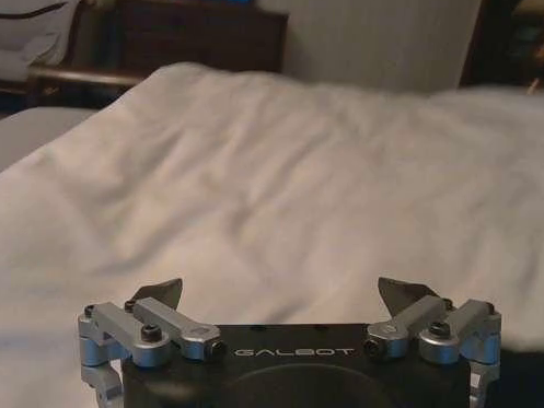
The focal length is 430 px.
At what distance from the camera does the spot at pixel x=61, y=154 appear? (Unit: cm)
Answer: It's roughly 54 cm from the lens.
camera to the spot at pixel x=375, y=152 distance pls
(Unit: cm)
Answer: I'd say 79 cm.
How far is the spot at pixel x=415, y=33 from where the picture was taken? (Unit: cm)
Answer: Estimated at 348 cm.
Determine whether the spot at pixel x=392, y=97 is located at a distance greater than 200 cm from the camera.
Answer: No.
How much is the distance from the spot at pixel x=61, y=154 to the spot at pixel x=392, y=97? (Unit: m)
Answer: It's about 1.20 m.
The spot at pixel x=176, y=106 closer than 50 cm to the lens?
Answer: No.
